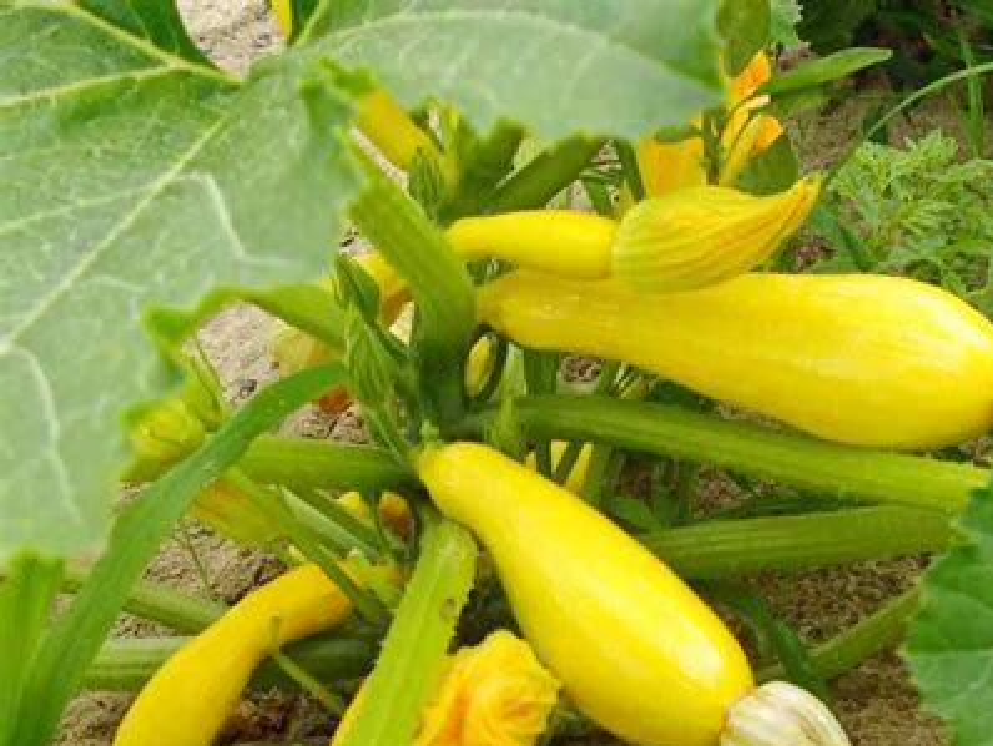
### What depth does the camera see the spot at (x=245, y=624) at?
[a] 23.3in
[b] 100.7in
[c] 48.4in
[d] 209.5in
c

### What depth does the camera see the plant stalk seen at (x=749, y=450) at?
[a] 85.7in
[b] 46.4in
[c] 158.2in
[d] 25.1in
b

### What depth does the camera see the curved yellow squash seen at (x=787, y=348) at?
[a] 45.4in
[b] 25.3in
a

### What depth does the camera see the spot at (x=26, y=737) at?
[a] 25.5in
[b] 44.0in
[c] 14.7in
b

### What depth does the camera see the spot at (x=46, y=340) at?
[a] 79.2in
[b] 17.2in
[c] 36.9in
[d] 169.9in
c

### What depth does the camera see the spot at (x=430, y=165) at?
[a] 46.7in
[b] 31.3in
a

